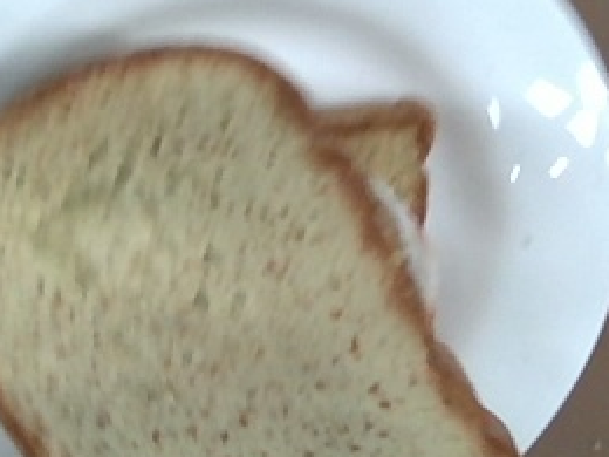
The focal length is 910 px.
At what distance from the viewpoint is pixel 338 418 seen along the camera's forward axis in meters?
0.230

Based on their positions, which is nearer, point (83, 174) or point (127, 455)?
point (83, 174)

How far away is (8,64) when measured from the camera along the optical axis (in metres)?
0.216

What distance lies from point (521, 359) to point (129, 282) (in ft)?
0.458

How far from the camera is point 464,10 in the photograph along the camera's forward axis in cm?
24.0

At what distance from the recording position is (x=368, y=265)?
8.52 inches

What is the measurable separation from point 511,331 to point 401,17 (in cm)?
11.1

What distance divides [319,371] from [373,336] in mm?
16

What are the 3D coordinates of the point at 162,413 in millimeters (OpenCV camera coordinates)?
(-35, 46, 228)

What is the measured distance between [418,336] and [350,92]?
74 mm

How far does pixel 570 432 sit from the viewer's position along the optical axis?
34.9 cm

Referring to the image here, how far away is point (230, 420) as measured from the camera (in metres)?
0.229

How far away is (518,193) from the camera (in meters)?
0.273

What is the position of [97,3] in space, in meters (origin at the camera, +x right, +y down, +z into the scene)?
(-0.050, -0.055, 0.216)

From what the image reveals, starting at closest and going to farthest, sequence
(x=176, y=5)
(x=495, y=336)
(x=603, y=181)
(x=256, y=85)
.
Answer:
(x=256, y=85), (x=176, y=5), (x=603, y=181), (x=495, y=336)

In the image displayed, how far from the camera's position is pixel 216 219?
211 millimetres

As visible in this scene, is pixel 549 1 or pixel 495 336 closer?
pixel 549 1
